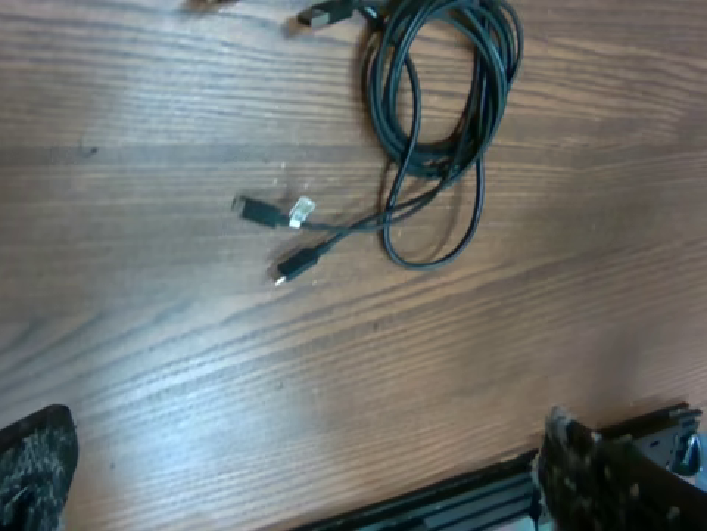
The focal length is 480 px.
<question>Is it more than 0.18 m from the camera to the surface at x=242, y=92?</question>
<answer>Yes</answer>
